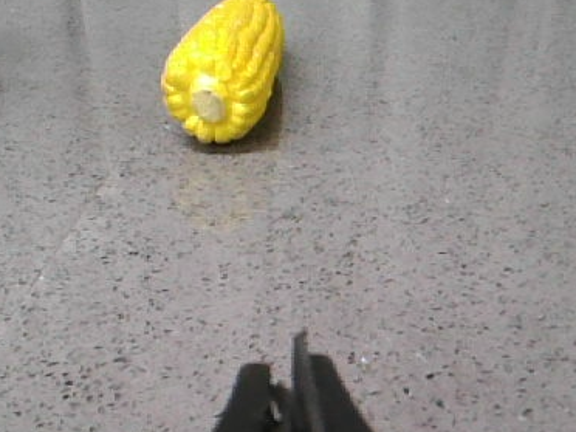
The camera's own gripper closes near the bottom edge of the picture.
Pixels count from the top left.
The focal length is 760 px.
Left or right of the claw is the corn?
Pretty sure it's left.

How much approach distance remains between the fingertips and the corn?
Around 247 millimeters to go.

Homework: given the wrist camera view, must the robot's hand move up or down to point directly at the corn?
Head up to aim at the corn.

